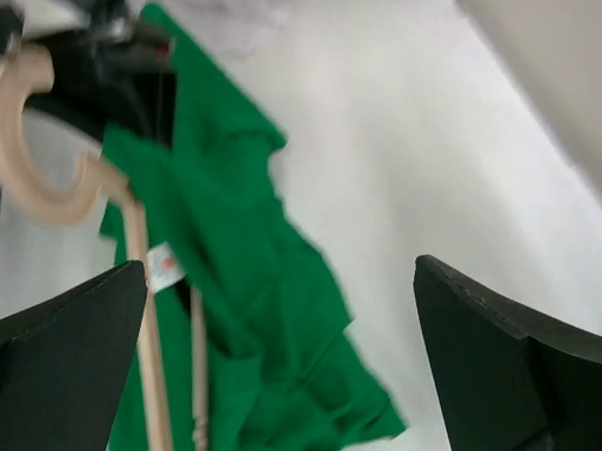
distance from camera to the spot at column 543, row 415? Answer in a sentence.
Along the camera's viewing axis, the spot at column 543, row 415 is 7.2 centimeters out.
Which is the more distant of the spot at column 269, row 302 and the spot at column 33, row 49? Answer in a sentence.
Comparing the spot at column 33, row 49 and the spot at column 269, row 302, the more distant object is the spot at column 269, row 302.
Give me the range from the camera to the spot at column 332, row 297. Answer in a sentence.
In camera coordinates, the spot at column 332, row 297 has a depth of 43.3 centimeters.
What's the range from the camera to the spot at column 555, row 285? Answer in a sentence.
The spot at column 555, row 285 sits 52.6 centimeters from the camera.
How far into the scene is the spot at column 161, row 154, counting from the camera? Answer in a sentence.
Seen from the camera, the spot at column 161, row 154 lies at a depth of 30.3 centimeters.
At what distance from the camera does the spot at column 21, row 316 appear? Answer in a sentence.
In this image, the depth of the spot at column 21, row 316 is roughly 9.7 centimeters.
